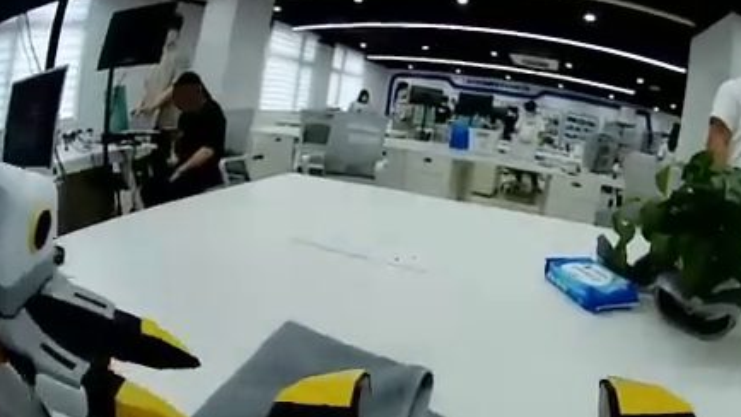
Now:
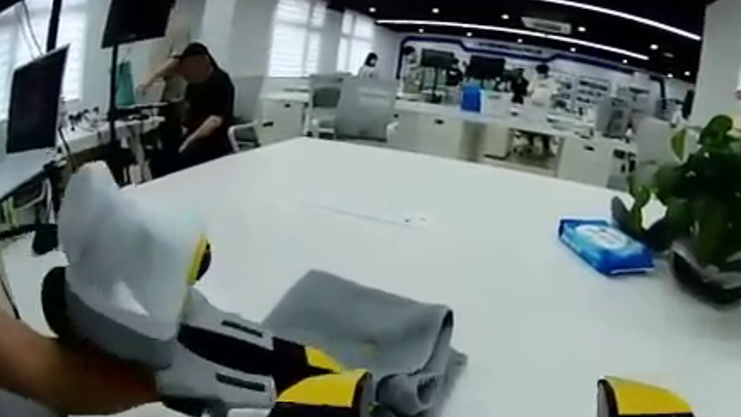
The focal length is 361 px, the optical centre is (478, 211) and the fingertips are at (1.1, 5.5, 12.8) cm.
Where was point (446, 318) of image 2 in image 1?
[424, 380]
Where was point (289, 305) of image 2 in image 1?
[262, 359]
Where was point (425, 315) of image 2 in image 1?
[404, 376]
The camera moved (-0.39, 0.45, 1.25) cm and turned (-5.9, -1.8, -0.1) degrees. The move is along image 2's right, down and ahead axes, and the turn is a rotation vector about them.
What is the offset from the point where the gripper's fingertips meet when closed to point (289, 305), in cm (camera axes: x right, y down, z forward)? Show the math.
In image 1: (262, 359)
Lens distortion: too large to triangulate
Depth ≈ 30.9 cm
Right of the camera ≈ -18.4 cm
Down from the camera ≈ 9.1 cm
Offset = (right, down, depth) − fingertips = (-18.4, 9.1, 30.9) − (1.1, 5.5, 12.8) = (-19.5, 3.6, 18.1) cm
Between the fingers? no
